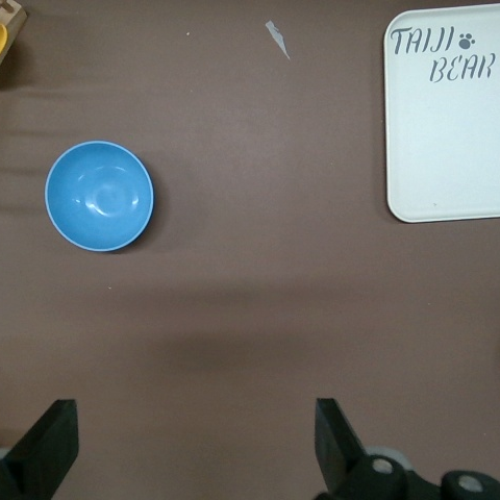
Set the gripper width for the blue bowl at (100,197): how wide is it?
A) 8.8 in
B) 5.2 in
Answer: B)
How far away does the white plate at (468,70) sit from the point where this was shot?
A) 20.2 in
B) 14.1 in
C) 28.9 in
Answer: A)
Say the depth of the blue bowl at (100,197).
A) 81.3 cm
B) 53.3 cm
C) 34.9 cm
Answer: B)
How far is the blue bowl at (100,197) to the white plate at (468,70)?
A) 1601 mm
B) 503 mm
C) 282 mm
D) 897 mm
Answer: B)
